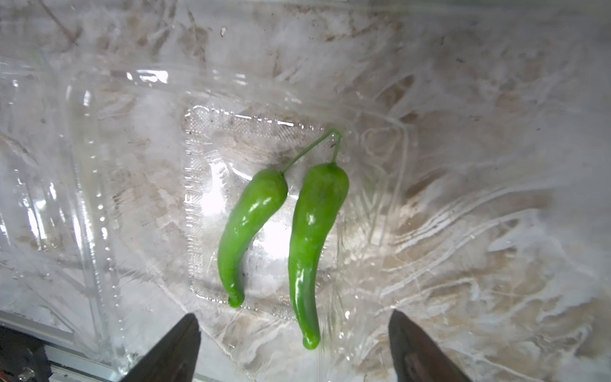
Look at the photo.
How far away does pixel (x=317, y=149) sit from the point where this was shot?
Roughly 13.5 cm

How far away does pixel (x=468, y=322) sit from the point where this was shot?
Roughly 16.1 cm

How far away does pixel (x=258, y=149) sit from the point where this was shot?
Roughly 13.9 cm

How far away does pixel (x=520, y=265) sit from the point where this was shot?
Roughly 14.3 cm

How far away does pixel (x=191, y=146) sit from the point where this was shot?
Roughly 14.4 cm

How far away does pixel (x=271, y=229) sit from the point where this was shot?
Roughly 15.6 cm

